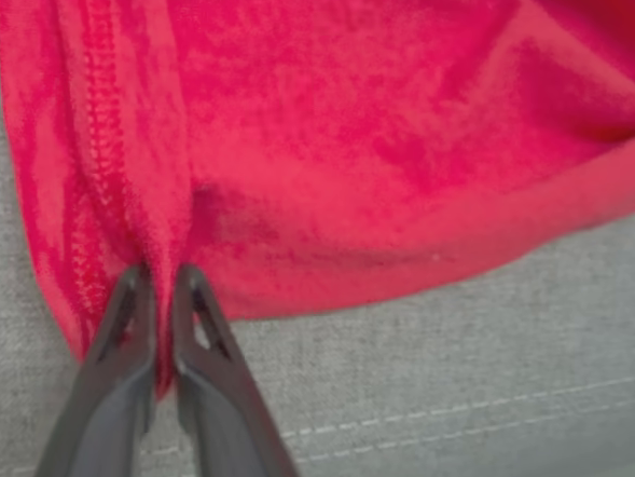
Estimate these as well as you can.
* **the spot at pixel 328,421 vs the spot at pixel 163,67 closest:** The spot at pixel 163,67.
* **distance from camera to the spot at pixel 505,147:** 15 cm.
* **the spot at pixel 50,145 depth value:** 10 cm.
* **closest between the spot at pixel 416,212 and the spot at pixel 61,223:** The spot at pixel 61,223.
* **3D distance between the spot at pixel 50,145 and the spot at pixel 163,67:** 3 cm.
